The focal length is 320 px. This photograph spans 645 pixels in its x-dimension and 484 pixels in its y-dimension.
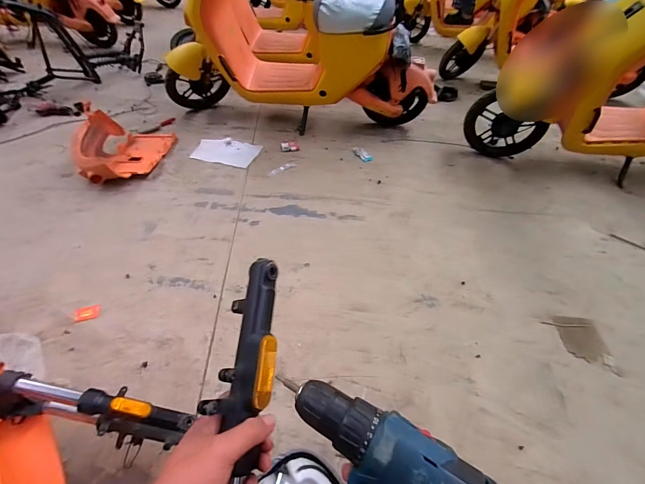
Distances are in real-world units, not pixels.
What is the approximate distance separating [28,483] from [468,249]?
1303mm

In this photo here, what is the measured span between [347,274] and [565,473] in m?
0.754

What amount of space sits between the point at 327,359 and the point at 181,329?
43.8cm

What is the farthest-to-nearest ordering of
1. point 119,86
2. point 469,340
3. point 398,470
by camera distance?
point 119,86
point 469,340
point 398,470

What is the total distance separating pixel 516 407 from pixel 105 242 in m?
1.421

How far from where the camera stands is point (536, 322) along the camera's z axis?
3.266 feet

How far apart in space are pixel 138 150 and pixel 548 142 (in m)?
1.977

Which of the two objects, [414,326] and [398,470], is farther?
[414,326]

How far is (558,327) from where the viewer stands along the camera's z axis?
0.975m

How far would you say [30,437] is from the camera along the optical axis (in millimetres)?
629

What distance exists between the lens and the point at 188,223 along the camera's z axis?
1237mm

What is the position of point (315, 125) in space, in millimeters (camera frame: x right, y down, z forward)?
(-38, -647, 1759)

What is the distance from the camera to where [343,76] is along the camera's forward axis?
153.2 centimetres

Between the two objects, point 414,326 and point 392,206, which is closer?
point 414,326

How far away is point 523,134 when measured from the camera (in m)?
1.446

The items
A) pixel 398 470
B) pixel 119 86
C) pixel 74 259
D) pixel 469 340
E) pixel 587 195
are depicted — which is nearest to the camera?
pixel 398 470

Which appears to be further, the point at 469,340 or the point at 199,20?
the point at 199,20

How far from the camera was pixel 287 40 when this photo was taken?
1965 millimetres

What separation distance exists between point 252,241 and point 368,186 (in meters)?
0.598

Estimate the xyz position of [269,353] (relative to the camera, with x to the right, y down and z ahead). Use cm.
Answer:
(-5.7, 12.0, 34.1)

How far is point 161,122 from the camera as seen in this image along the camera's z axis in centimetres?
176.9

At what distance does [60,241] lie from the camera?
116.4 cm

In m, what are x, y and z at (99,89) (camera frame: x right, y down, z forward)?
(-1.373, -0.938, 1.945)
